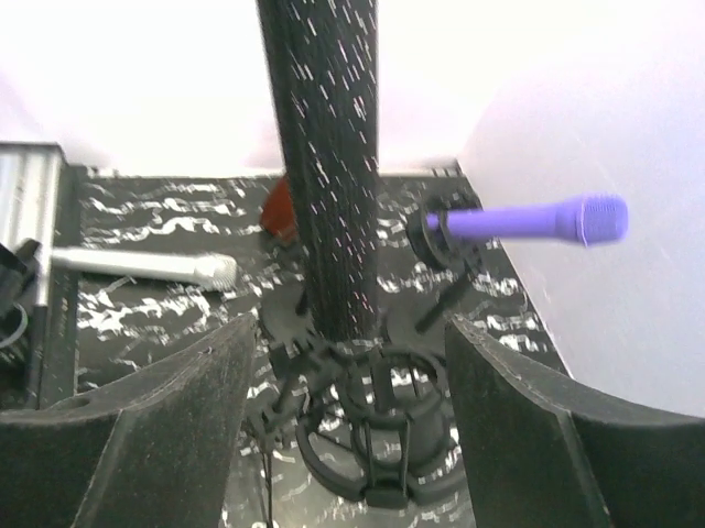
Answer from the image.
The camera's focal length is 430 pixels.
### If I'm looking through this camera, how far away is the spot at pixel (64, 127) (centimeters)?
Maybe 64.5 centimeters.

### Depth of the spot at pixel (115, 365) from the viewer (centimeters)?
52.4 centimeters.

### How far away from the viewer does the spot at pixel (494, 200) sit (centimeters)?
85.2 centimeters or so.

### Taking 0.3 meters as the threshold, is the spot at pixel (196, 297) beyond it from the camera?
Yes.

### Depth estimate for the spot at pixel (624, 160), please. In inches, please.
The depth is 23.8 inches.

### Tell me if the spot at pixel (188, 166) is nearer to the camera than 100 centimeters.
Yes.

